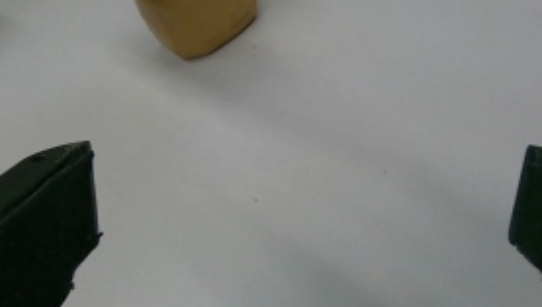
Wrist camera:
Input: Range to the surface at (402, 253)?
Output: Around 184 mm
Input: For this image, determine the depth of the surface at (235, 298).
Output: Around 193 mm
Input: Can you measure the surface at (402, 253) to the surface at (222, 34)?
Output: Around 195 mm
Input: Please tell me the depth of the surface at (480, 139) as seen from the camera.
Output: Around 206 mm
Input: What's the straight distance from the surface at (480, 139) over to the surface at (527, 120)?
Output: Around 24 mm
Input: Depth to the surface at (490, 69), please.
Output: Around 230 mm
Input: Tell me how far into the scene the surface at (222, 34) sits, measured from the camera.
Output: Around 300 mm
Input: What depth would a depth sensor at the camera report for the surface at (102, 286)?
Output: Around 216 mm
